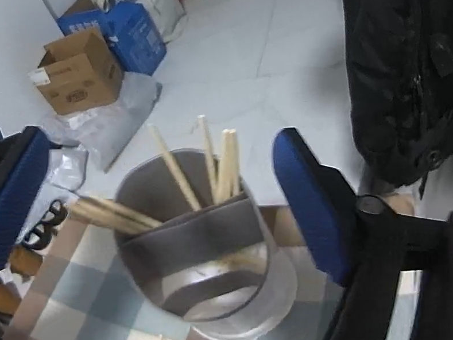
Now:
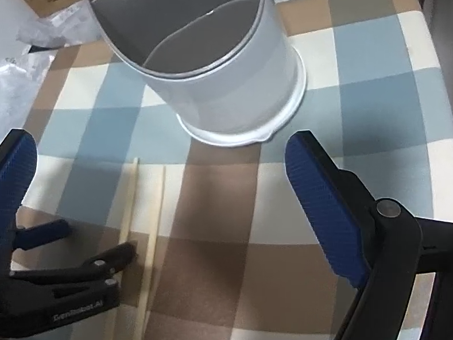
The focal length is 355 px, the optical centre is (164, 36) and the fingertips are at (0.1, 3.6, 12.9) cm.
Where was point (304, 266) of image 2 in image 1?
out of view
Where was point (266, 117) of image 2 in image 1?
[254, 326]
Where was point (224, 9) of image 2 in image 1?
[233, 273]
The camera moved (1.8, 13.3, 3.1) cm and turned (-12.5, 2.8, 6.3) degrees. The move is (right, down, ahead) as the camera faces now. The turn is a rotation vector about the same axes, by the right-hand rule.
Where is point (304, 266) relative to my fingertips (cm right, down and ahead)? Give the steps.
Same point in image 1: out of view, so can't triangulate
Depth ≈ 17.8 cm
Right of the camera ≈ 9.0 cm
Down from the camera ≈ 14.7 cm
Offset = (right, down, depth) - fingertips = (9.0, 14.7, 17.8) - (0.1, 3.6, 12.9) = (8.9, 11.1, 4.9) cm
Between the fingers? no
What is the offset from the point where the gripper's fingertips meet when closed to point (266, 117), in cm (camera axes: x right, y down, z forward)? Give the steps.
Same point in image 1: (254, 326)
Lens distortion: too large to triangulate
Depth ≈ 24.4 cm
Right of the camera ≈ 7.4 cm
Down from the camera ≈ 5.8 cm
Offset = (right, down, depth) - fingertips = (7.4, 5.8, 24.4) - (0.1, 3.6, 12.9) = (7.3, 2.2, 11.5) cm
Between the fingers? no
